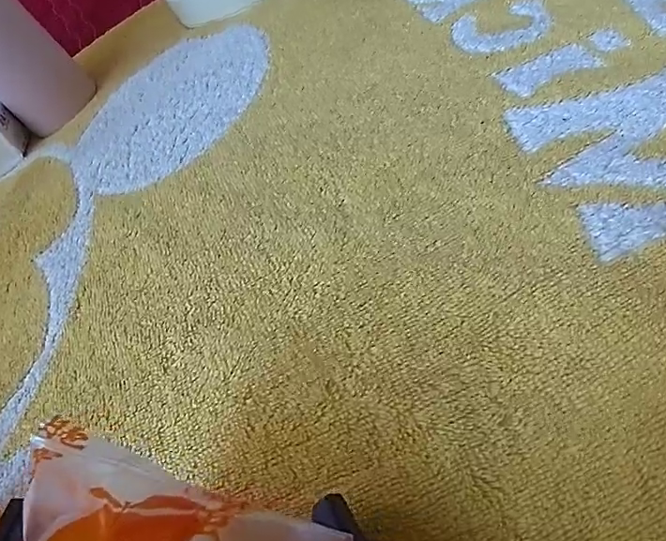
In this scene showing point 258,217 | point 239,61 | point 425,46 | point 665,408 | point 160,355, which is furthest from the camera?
point 239,61

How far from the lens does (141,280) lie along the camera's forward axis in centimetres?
21.6

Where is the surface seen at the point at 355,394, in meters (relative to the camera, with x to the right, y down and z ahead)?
(0.006, 0.031, 0.144)

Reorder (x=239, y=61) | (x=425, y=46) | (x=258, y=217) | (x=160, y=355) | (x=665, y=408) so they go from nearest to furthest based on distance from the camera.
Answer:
1. (x=665, y=408)
2. (x=160, y=355)
3. (x=258, y=217)
4. (x=425, y=46)
5. (x=239, y=61)

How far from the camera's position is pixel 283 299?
0.178 m

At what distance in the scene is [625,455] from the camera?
0.350 feet

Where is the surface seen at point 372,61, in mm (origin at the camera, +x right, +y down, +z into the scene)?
(22, -94, 250)

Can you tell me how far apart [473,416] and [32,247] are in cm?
24.7

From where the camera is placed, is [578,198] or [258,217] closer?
[578,198]

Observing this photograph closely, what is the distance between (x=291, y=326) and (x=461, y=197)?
0.066 meters

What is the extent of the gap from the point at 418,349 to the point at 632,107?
11.1 centimetres

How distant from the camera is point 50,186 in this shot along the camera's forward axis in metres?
0.303

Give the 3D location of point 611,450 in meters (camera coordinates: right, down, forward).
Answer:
(0.062, 0.034, 0.109)

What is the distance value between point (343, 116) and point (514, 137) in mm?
75

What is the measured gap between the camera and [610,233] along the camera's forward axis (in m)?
0.143

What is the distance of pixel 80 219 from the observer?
272mm

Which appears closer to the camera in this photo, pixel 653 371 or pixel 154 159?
pixel 653 371

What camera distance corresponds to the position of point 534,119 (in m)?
0.183

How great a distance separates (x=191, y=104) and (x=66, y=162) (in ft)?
0.296

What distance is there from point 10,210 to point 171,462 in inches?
9.20

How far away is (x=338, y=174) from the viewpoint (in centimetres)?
20.7

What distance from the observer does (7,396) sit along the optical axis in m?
0.205

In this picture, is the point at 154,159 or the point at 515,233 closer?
the point at 515,233
